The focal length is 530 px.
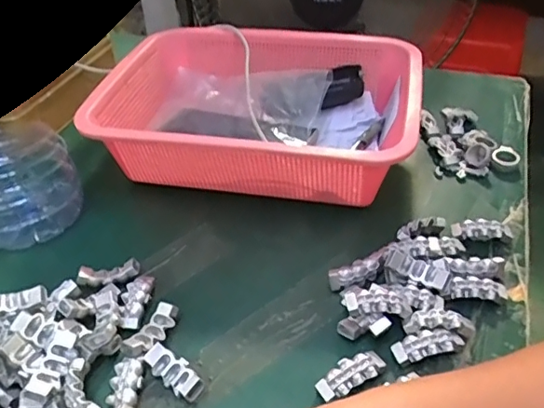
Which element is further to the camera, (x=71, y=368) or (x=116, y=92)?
(x=116, y=92)

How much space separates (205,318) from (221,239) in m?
0.077

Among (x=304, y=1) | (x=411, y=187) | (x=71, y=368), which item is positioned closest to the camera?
(x=71, y=368)

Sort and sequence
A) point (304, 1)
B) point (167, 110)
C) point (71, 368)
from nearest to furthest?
1. point (71, 368)
2. point (167, 110)
3. point (304, 1)

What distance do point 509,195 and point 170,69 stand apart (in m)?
0.383

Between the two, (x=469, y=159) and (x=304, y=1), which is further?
(x=304, y=1)

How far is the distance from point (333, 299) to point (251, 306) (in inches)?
2.61

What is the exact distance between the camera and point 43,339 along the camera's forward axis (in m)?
0.365

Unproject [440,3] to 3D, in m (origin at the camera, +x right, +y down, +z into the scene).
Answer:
(0.228, -0.272, 0.712)

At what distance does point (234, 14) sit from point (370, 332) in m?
0.522

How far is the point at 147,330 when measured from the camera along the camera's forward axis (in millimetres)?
380

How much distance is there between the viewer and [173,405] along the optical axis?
0.345 metres

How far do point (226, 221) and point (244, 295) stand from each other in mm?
78

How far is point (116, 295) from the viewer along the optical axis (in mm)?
398

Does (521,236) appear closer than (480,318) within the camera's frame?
No

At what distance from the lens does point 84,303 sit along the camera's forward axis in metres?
0.395

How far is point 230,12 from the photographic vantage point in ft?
2.386

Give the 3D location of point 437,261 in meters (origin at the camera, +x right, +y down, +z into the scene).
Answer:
(0.127, 0.044, 0.403)

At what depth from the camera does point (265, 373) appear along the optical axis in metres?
0.360

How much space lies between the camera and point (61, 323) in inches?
14.66

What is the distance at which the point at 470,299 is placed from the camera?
38.8 centimetres

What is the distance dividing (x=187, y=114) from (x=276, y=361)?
26.9 centimetres

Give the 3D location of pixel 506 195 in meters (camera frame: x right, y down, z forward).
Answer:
(0.216, -0.008, 0.486)
